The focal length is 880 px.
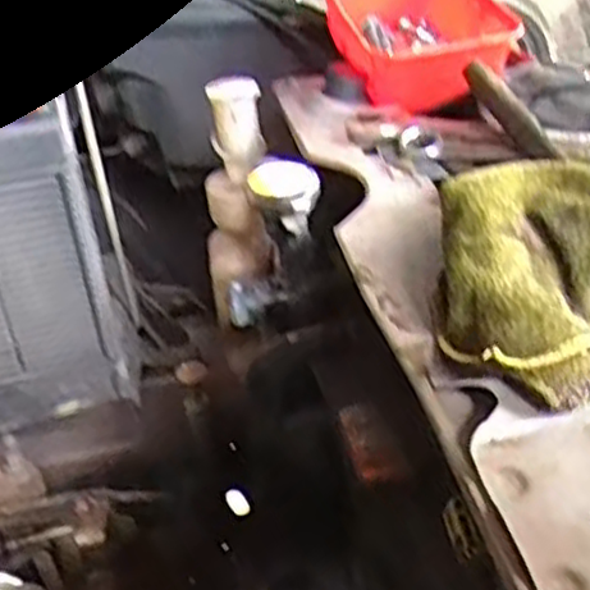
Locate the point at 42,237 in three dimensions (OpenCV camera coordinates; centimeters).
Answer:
(-14.5, -3.3, 51.7)

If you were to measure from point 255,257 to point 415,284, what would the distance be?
233 mm

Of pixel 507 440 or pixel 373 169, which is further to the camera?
pixel 373 169

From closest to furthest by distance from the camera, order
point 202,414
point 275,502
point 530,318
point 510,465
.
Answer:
1. point 510,465
2. point 530,318
3. point 275,502
4. point 202,414

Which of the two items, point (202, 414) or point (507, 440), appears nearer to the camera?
point (507, 440)

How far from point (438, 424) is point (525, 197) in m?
0.14

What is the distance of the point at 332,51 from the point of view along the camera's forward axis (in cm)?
72.4

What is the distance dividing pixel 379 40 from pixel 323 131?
14.6 cm

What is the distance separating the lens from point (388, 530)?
1.502 ft

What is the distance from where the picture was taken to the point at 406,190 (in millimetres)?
523

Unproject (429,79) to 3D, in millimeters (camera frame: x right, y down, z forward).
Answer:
(90, -143, 589)

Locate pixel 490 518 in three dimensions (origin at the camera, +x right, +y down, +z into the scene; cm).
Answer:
(6.8, 7.8, 30.1)

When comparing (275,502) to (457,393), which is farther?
(275,502)

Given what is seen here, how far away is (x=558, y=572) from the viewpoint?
0.905 ft

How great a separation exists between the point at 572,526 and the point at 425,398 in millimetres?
88

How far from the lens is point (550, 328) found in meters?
0.34

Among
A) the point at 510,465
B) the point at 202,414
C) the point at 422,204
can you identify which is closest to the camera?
the point at 510,465

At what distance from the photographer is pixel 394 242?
0.47m

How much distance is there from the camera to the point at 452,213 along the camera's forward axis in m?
0.44

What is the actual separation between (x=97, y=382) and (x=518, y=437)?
1.083ft

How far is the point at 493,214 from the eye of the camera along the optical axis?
0.41 meters

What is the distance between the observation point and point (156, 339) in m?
0.81

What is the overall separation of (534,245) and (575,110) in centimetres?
19.7
